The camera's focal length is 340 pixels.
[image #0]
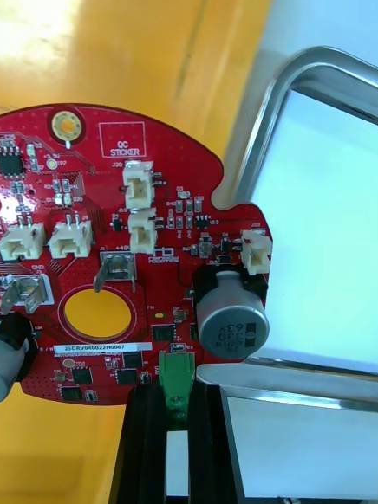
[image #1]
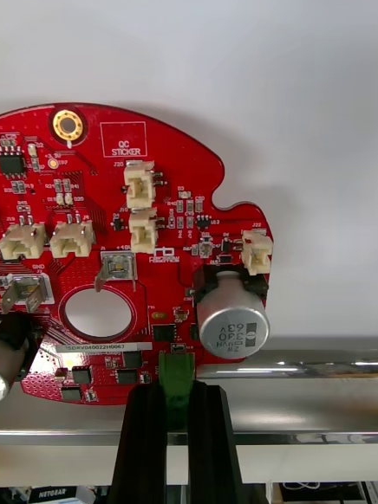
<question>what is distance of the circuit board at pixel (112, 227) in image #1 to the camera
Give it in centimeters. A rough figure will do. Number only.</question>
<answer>9</answer>
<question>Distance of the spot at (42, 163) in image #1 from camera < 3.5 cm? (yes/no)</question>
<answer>No.</answer>
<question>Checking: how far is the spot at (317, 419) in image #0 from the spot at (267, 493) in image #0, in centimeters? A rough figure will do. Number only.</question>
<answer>10</answer>
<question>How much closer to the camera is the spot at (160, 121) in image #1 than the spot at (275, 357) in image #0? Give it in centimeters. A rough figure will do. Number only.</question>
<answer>23</answer>
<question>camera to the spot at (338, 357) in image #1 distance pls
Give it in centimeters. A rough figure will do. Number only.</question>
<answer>15</answer>
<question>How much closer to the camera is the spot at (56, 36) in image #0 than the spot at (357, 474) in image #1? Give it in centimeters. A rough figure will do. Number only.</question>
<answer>6</answer>
